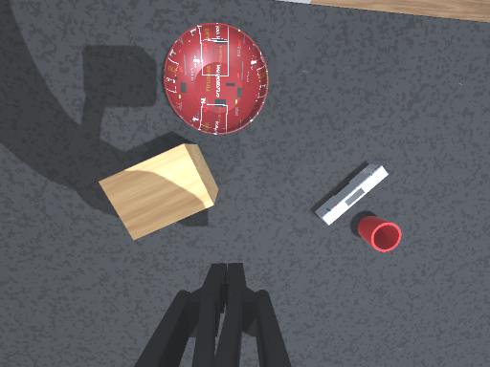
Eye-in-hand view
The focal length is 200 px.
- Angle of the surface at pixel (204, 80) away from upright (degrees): 90
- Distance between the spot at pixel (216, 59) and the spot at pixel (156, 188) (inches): 6
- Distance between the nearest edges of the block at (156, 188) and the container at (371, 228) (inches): 7
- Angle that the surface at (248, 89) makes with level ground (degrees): 26
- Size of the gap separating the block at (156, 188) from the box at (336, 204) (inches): 5
